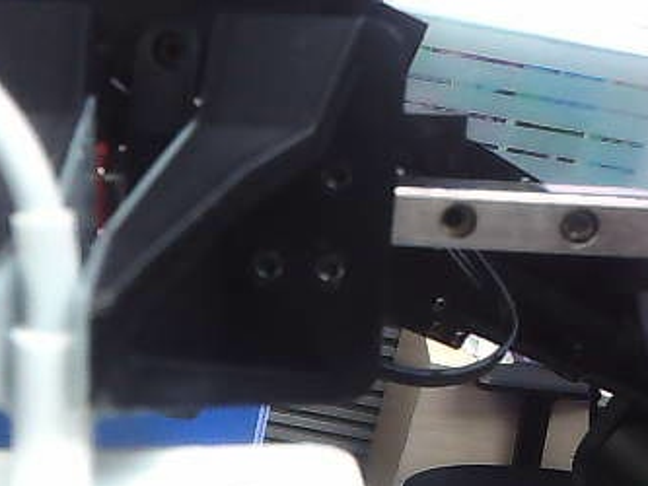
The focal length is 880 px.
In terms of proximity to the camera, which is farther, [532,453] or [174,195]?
[532,453]

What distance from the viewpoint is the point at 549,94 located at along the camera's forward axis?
1841 mm

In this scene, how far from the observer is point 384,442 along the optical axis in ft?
7.304

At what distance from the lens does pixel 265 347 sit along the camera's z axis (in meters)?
0.142

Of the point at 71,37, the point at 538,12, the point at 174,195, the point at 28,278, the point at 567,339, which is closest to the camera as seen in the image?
the point at 28,278

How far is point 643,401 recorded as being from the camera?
0.343m

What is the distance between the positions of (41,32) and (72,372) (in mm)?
70

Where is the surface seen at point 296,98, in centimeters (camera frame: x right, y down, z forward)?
(-0.4, -2.1, 12.8)

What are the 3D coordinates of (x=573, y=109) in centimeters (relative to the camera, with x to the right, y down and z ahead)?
(49.4, -26.3, 185.2)

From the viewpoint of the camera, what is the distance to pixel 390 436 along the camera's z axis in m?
2.163

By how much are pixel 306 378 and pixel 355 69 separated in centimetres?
4.9

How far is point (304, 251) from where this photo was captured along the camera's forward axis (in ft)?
0.458

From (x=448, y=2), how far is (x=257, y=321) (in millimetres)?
1725

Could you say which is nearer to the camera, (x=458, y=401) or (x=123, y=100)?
(x=123, y=100)

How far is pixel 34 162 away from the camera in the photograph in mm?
89

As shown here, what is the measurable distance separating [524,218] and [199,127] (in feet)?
0.210

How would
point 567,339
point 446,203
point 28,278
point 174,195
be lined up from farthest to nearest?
1. point 567,339
2. point 446,203
3. point 174,195
4. point 28,278

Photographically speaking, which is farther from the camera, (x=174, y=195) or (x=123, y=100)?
(x=123, y=100)

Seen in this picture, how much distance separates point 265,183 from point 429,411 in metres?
1.923

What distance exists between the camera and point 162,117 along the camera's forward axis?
0.146m

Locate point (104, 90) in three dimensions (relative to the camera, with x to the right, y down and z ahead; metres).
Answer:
(-0.036, -0.025, 0.146)

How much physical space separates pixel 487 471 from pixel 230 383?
70.53 inches

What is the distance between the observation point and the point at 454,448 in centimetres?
202.2
